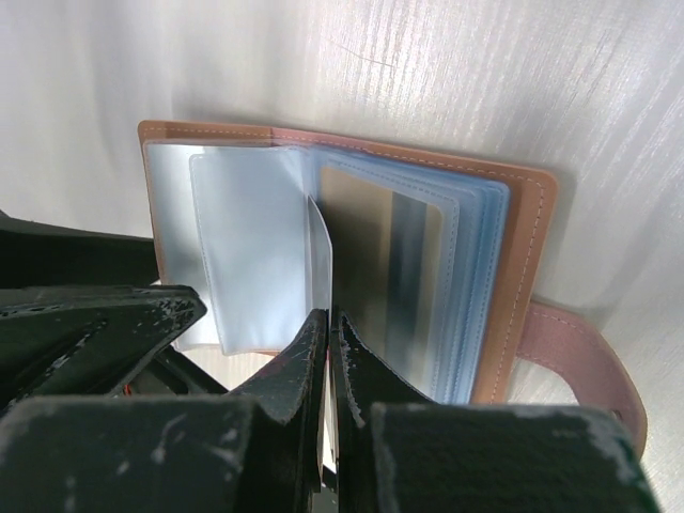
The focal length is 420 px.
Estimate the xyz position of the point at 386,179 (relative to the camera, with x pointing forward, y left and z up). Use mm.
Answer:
(127, -14, 25)

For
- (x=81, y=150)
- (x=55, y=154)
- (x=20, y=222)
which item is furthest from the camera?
(x=55, y=154)

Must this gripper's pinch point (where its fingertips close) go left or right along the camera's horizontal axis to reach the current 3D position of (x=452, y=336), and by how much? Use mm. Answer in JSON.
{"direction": "right", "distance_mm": 39}

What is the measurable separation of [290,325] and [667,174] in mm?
143

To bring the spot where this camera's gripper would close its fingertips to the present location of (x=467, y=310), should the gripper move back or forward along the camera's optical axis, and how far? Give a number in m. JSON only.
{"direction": "back", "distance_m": 0.022}

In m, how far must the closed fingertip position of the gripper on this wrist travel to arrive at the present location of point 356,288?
0.014

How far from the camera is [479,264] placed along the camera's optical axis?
0.120 meters

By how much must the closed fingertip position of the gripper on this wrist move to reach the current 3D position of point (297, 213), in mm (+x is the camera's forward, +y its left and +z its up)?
(14, 13, 38)

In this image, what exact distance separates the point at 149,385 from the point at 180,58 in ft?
0.772

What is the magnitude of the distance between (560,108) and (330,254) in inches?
3.28

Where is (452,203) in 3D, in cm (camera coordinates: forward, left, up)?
(11.3, -3.0, 1.5)

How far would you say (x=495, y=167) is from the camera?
4.61 inches

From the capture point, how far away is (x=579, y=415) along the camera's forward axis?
0.034 metres

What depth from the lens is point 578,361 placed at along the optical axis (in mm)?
120

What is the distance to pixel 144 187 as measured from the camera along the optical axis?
0.229 metres

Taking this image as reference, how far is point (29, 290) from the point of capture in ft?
0.441

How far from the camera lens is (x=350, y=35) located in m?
0.130

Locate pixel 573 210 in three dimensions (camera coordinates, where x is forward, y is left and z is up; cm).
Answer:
(11.3, -6.3, 1.4)

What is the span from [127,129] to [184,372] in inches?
6.30

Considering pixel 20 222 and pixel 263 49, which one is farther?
pixel 20 222

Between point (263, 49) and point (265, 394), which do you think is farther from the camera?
point (263, 49)

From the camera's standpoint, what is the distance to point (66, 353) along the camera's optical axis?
0.468ft

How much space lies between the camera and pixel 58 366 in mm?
142

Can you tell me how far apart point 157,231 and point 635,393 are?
17.2 cm

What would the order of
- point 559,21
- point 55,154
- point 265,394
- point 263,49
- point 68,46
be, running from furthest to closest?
point 55,154
point 68,46
point 263,49
point 559,21
point 265,394

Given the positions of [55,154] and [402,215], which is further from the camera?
[55,154]

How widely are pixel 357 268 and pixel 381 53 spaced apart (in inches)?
2.75
